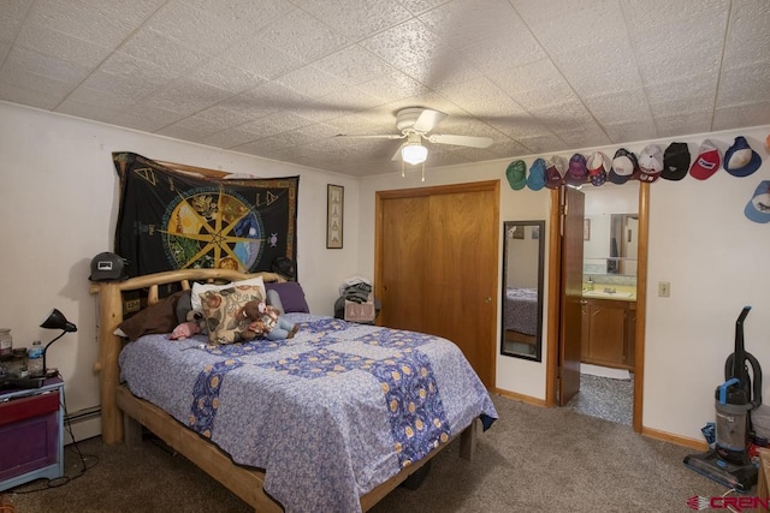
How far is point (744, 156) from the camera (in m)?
2.621
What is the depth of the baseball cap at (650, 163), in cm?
292.4
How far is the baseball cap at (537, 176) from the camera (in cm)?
350.2
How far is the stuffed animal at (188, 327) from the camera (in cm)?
275.8
